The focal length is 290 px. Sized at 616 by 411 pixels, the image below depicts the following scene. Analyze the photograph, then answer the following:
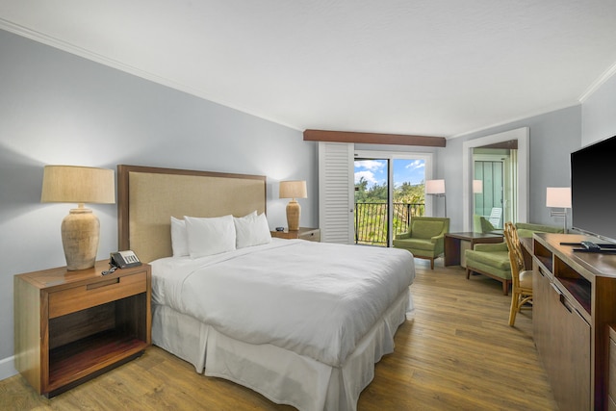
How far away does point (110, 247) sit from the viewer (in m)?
2.65

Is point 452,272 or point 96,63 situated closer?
point 96,63

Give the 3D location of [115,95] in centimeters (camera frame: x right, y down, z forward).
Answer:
(-178, -102, 269)

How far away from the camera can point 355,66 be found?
2803 millimetres

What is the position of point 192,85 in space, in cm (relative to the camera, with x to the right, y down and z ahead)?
(-130, -135, 327)

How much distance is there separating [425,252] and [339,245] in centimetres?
235

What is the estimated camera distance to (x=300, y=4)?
1885mm

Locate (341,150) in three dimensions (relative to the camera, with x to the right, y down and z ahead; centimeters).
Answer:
(63, -105, 554)

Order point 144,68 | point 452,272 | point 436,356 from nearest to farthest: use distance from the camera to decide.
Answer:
point 436,356
point 144,68
point 452,272

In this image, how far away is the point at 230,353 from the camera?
194 centimetres

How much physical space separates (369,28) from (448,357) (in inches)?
101

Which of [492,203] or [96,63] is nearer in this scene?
[96,63]

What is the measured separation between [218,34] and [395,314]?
8.86 ft

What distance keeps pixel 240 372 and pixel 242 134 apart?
9.98 ft

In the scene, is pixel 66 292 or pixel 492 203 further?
pixel 492 203

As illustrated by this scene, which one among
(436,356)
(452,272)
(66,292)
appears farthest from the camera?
(452,272)

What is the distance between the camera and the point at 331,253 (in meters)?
2.86

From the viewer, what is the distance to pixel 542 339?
207cm

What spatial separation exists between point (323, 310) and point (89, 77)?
9.03 ft

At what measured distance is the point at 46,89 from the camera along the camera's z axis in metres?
2.27

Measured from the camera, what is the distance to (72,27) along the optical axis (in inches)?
84.8

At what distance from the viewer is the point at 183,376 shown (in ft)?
6.68

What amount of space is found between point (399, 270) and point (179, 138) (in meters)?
2.70
